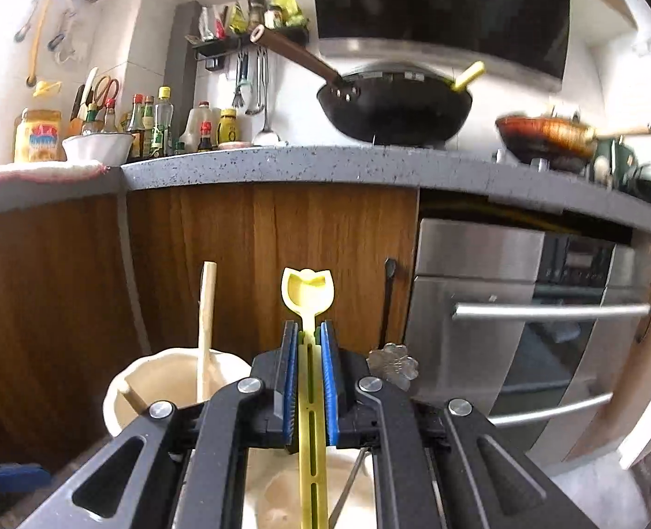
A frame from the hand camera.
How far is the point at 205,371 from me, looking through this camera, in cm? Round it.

about 14 centimeters

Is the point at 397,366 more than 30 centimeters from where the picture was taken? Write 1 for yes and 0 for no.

0

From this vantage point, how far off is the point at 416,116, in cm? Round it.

about 47 centimeters

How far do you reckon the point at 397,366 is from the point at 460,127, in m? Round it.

about 0.59 meters

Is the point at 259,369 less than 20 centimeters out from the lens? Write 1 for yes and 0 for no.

1

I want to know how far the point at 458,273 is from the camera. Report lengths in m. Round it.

about 0.36 meters

